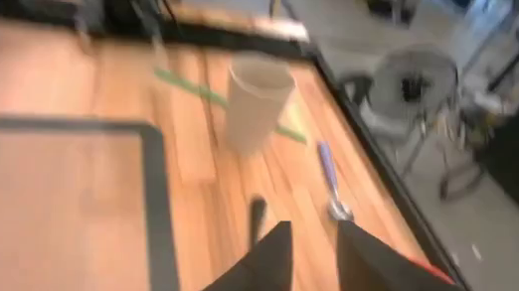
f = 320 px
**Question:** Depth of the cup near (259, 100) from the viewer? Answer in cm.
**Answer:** 36.8 centimetres

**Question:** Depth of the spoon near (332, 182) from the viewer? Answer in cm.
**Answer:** 45.3 centimetres

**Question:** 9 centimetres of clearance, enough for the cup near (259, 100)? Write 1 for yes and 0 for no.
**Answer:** 1

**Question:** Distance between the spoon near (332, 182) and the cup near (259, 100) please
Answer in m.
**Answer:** 0.159 metres

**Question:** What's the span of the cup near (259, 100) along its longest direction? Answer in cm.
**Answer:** 12.3 centimetres

